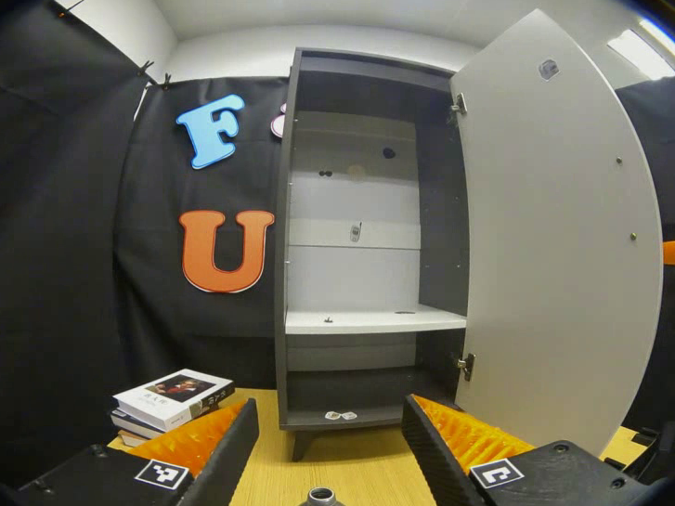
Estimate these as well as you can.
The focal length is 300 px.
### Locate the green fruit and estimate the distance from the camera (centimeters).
This photo doesn't show any green fruit.

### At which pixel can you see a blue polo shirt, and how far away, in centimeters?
I can't answer that: there isn't a blue polo shirt in the photo.

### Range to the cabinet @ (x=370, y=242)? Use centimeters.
Maybe 75 centimeters.

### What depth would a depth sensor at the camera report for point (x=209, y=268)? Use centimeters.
Close to 85 centimeters.

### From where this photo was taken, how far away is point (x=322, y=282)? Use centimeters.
Somewhere near 74 centimeters.

